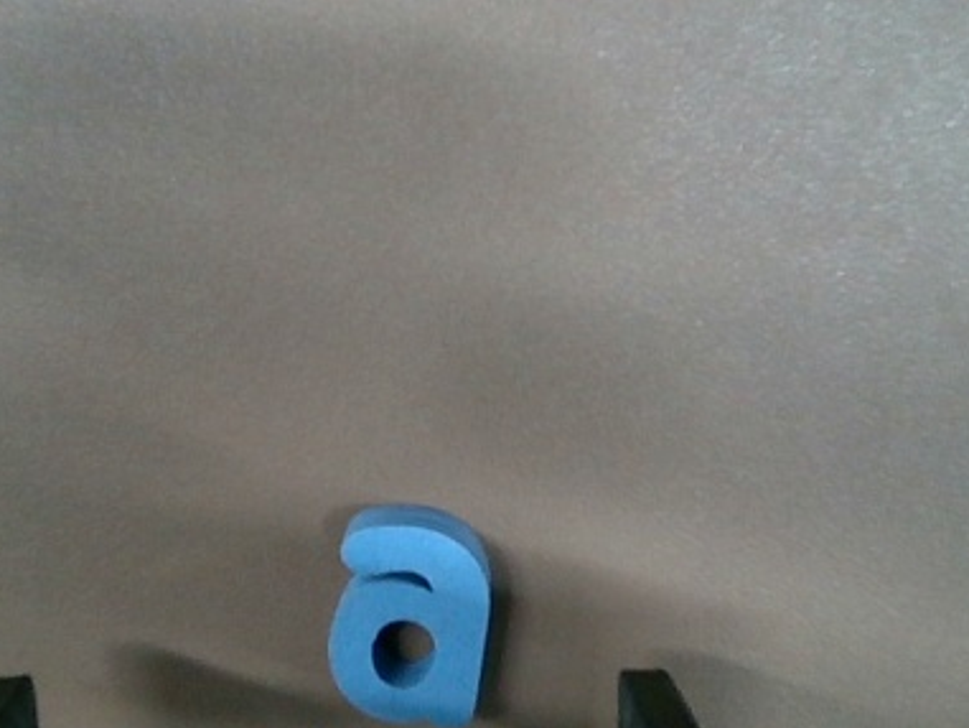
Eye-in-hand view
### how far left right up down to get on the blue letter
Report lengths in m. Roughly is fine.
0.01 to the right, 0.03 up

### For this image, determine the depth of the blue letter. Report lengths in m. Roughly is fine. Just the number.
0.14

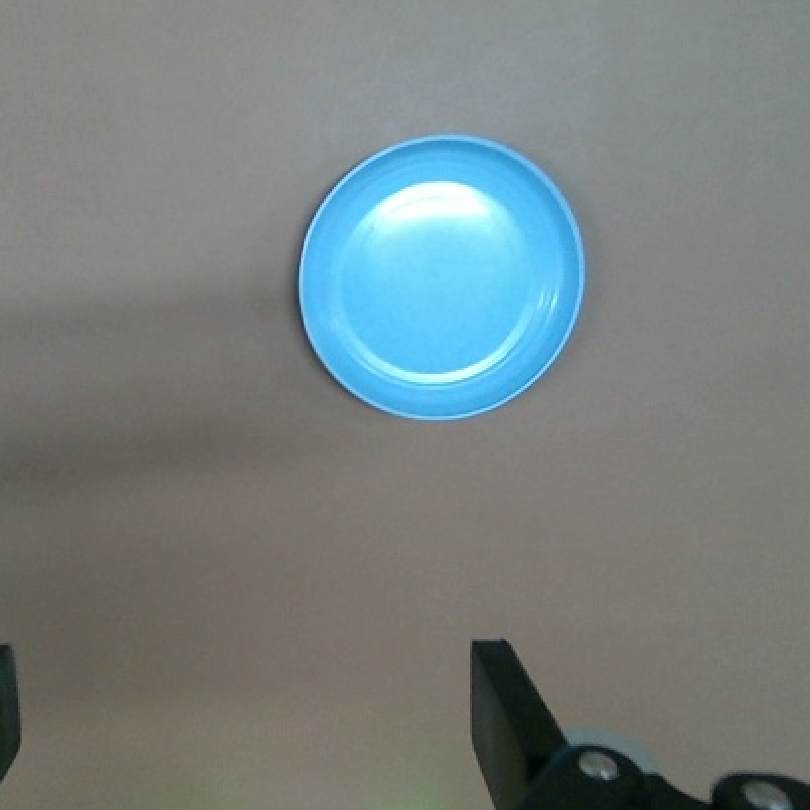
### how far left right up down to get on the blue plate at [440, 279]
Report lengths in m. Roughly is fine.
0.12 to the right, 0.08 up

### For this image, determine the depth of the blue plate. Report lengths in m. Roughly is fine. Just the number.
0.55

